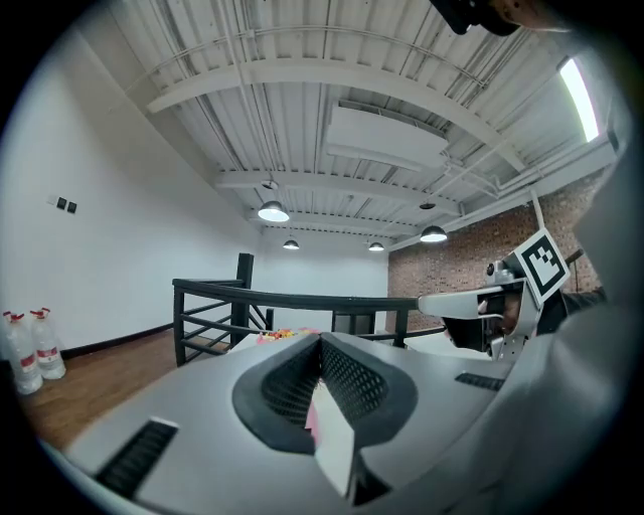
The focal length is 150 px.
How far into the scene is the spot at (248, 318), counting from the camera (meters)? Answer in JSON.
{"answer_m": 1.77}

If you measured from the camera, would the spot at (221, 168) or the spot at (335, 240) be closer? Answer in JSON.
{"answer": "spot at (221, 168)"}

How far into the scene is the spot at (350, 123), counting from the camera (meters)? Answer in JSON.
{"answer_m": 1.30}

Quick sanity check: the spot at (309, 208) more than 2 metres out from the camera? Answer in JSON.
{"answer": true}

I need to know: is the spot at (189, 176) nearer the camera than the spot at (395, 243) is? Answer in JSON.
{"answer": true}

